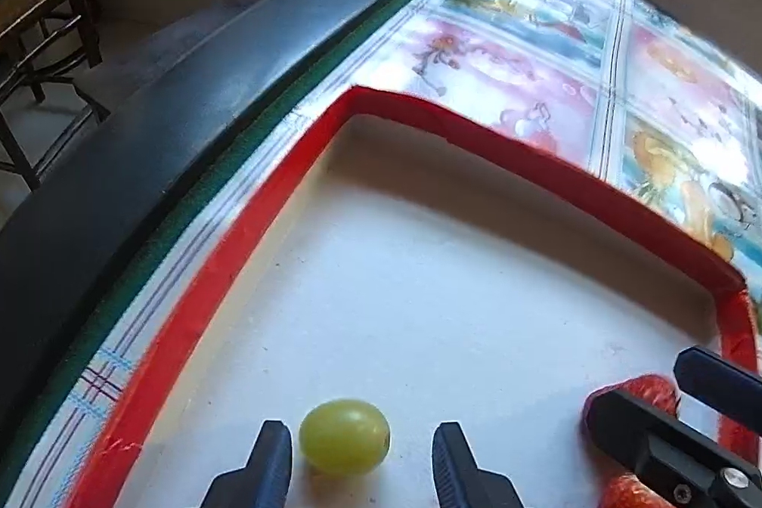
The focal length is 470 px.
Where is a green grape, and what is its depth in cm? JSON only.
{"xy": [344, 435], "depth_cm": 12.0}
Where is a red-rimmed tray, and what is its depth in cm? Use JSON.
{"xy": [185, 333], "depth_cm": 12.7}
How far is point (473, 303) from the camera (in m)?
0.164
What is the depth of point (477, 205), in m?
0.180
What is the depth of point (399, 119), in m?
0.177
